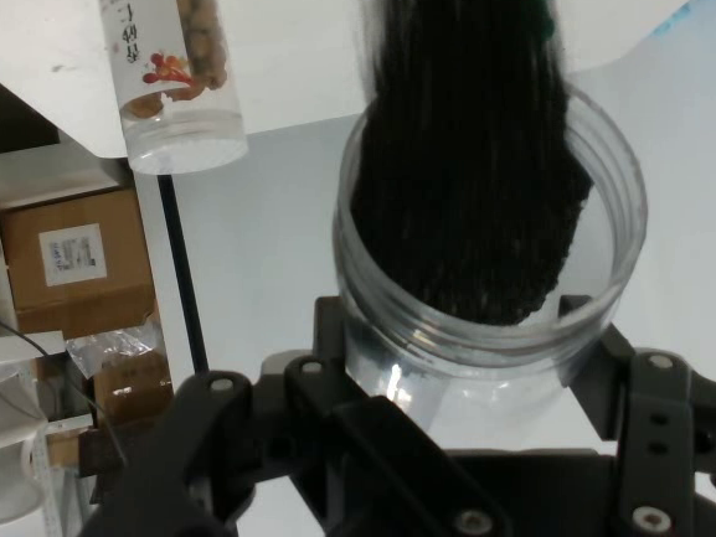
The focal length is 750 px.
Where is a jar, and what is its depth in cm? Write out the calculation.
Pixel: (159, 6)
Endpoints: (110, 64), (225, 41)
Span in the image = √((225 − 110)² + (64 − 41)²) = 117 px
Actual span ≈ 6.1 cm
Distance from the camera = focal length × actual span ÷ span in the image = 750 × 6.1 ÷ 117 = 39.1 cm
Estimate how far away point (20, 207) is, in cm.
129.8
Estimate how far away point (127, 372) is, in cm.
172.8
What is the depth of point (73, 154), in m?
1.165
